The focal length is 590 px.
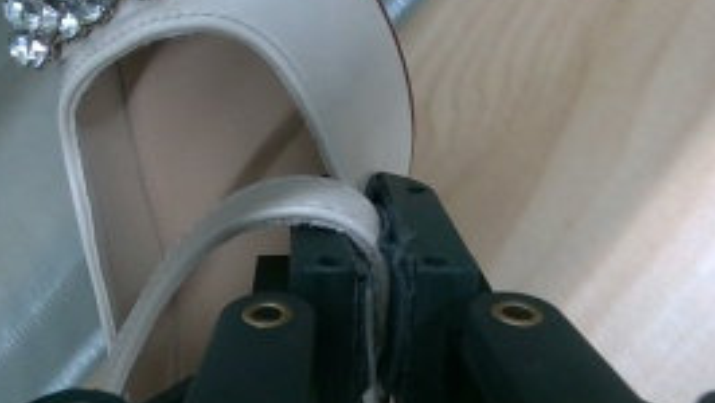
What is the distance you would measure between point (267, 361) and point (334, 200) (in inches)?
1.48

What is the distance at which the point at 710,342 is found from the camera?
6.25 inches

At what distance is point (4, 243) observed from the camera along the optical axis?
193 mm

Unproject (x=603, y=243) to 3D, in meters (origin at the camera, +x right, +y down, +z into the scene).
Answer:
(0.068, 0.012, 0.167)

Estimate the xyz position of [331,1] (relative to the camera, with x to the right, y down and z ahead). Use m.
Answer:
(-0.006, -0.046, 0.139)

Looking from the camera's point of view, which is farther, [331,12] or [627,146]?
[627,146]

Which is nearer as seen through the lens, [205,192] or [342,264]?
[342,264]

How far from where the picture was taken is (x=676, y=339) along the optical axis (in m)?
0.160

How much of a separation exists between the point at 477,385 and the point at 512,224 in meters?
0.099

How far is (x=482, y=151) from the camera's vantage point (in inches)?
6.92

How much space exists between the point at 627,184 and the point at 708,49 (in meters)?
0.043

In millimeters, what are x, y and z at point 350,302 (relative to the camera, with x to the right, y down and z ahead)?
(-1, 15, 86)

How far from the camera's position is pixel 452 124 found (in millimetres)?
178

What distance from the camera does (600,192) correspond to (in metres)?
0.169

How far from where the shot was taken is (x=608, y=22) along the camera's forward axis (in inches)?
6.93

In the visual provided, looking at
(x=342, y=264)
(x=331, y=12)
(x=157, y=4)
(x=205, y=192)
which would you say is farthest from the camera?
(x=205, y=192)

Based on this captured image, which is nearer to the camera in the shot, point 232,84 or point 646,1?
point 232,84

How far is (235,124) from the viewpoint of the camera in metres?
0.156

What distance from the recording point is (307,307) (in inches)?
3.11

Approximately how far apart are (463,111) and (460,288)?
10.3cm

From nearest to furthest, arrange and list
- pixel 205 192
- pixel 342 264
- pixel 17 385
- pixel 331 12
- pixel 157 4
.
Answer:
pixel 342 264
pixel 157 4
pixel 331 12
pixel 205 192
pixel 17 385

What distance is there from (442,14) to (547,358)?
13.7 cm
